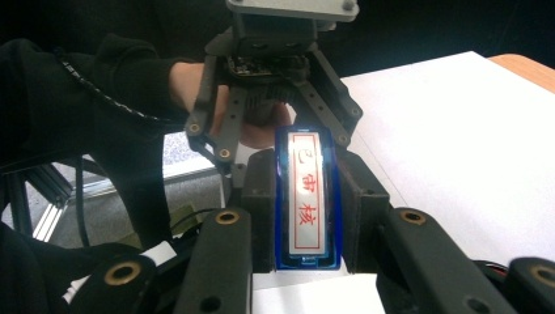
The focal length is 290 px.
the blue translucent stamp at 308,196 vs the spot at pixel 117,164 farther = The spot at pixel 117,164.
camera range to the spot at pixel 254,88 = 7.0 inches.
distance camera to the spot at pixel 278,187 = 3.4 inches.
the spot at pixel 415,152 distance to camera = 14.2 inches.
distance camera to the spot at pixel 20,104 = 10.7 inches.
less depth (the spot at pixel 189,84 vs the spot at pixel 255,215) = The spot at pixel 255,215.
